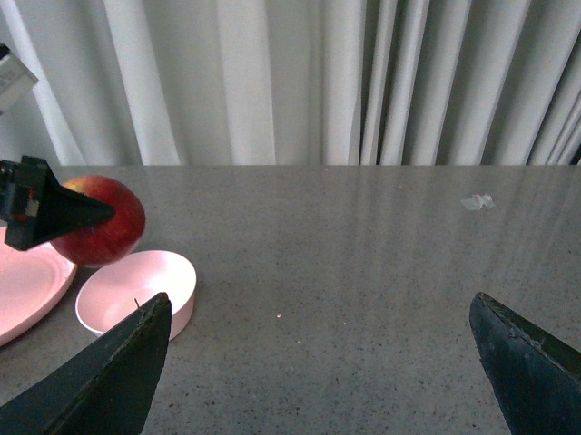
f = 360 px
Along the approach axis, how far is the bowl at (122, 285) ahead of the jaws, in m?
Something like 0.245 metres.
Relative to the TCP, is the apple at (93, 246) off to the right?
No.
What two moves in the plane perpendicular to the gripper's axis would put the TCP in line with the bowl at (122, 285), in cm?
You'd move 20.3 centimetres left and 20.1 centimetres down.
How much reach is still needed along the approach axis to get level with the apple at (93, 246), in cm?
The apple at (93, 246): 18.9 centimetres.
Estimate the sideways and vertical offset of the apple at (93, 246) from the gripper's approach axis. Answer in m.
Shift 0.184 metres left and 0.110 metres down.
